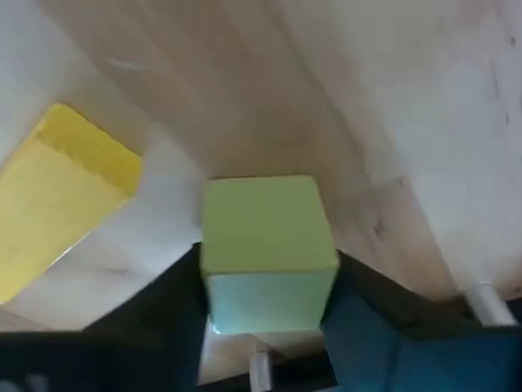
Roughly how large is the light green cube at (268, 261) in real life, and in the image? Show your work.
Physical span ≈ 4.2 cm
Edges: (265, 178), (272, 331)
Span in the image = √((272 - 265)² + (331 - 178)²) = 153 px
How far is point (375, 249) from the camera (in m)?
0.127
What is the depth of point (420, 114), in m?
0.088
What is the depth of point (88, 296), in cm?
14.4
